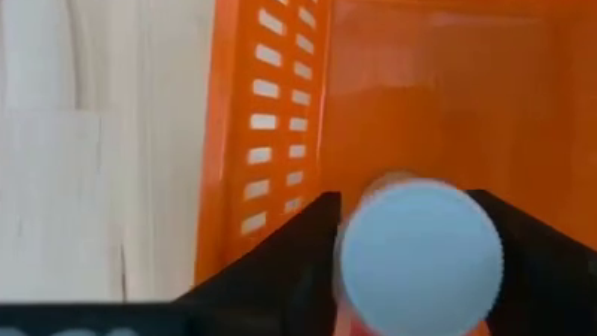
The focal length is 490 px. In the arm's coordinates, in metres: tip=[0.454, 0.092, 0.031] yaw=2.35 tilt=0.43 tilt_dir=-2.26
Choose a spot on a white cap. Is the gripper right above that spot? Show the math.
White cap: pixel (418, 263)
Where the gripper would land: (409, 213)
Offset right in the image ≈ 0.001 m
Offset up in the image ≈ -0.005 m
Image right, in the arm's axes = (cos(yaw), sin(yaw)) = (cos(2.35), sin(2.35)) = (-0.703, 0.711)
Image up, in the arm's axes = (-sin(yaw), cos(yaw)) = (-0.711, -0.703)
Move = offset right × image right + offset up × image up = 0.001 × (-0.703, 0.711) + (-0.005) × (-0.711, -0.703) = (0.003, 0.004) m
Goal = tip + move = (0.454, 0.092) + (0.003, 0.004) = (0.457, 0.096) m
Distance to move = √(0.003² + 0.004²) = 0.005 m
Lined up (within 0.02 m)? 0.005 < 0.02, so yes
